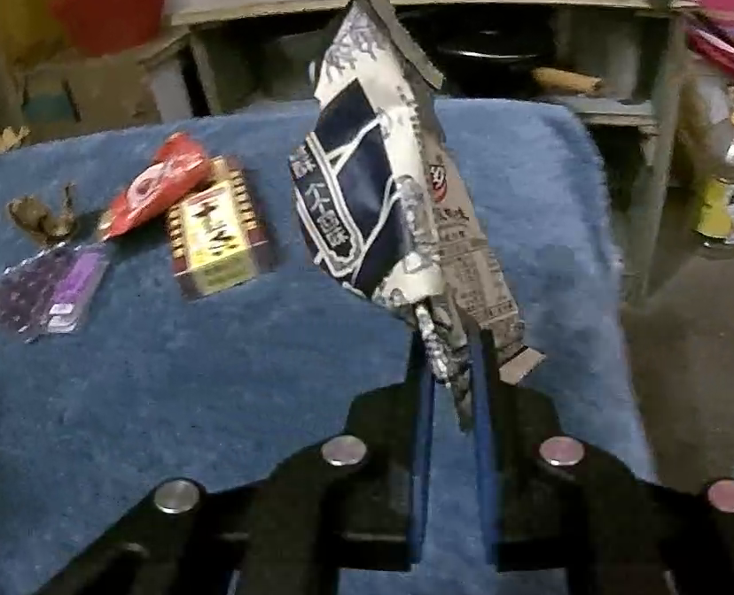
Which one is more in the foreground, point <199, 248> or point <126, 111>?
point <199, 248>

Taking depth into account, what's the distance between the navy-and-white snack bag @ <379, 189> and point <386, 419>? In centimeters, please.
5.0

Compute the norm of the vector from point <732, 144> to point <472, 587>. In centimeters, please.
98.0

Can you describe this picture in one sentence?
A black gripper holds up a crinkled packet above a blue cloth-covered surface with a few small packaged items on it, and there are shelves behind.

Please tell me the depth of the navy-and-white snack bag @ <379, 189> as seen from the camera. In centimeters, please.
11.5

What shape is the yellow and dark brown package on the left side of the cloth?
A rectangular box

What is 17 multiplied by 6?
It is 102

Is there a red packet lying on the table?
Yes, a red packet is on the left side of the table.

